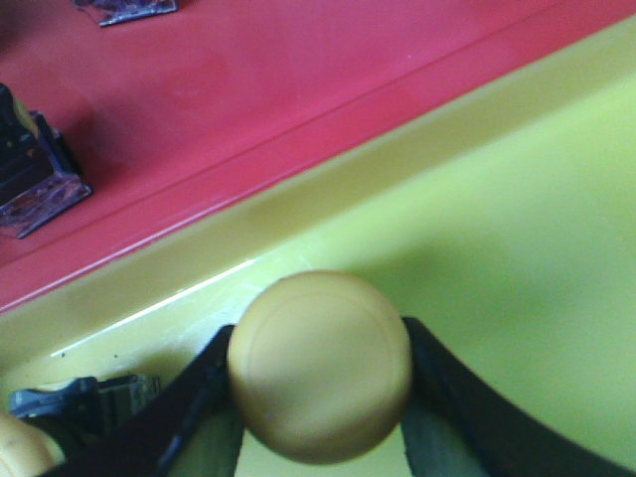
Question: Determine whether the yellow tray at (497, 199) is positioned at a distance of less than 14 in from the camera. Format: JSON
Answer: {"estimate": true}

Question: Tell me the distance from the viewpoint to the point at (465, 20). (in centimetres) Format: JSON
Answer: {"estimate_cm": 18.9}

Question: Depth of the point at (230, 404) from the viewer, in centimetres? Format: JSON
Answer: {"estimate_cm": 9.4}

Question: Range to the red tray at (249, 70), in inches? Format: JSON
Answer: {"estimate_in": 7.5}

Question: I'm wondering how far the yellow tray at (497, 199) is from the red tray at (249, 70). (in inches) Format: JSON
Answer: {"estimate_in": 4.1}

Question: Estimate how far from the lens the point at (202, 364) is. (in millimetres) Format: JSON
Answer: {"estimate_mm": 92}

